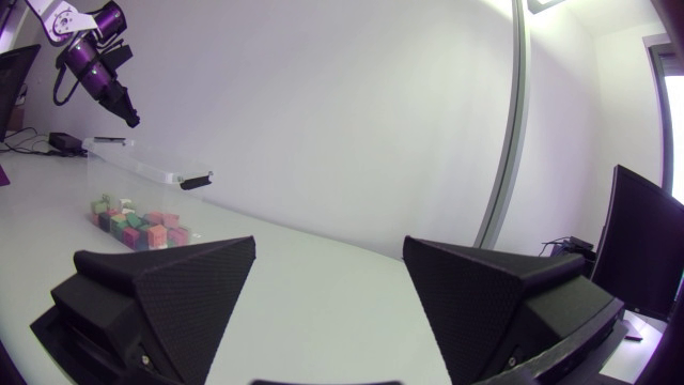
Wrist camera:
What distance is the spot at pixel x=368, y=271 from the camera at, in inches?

24.5

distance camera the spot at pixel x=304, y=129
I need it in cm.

77.7

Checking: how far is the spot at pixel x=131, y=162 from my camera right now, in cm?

29.4

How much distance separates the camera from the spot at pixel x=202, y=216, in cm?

63.4

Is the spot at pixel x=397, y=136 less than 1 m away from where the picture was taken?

Yes

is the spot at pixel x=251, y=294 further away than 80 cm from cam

No

